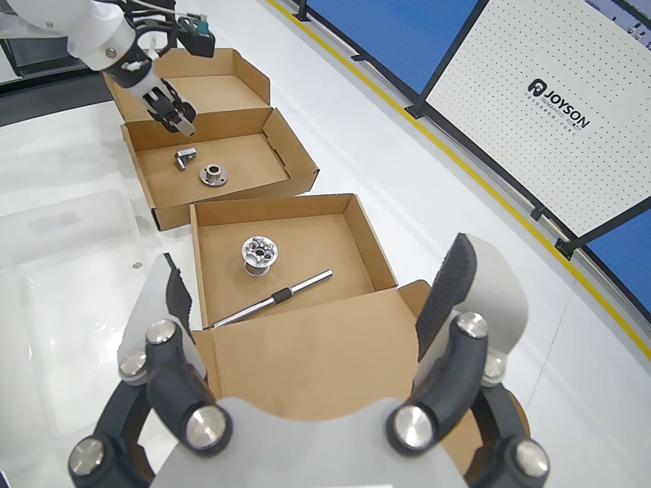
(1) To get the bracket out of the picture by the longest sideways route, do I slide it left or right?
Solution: right
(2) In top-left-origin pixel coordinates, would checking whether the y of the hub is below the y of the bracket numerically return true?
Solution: no
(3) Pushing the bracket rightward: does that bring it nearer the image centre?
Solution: yes
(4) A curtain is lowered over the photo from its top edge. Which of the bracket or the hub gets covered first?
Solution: the bracket
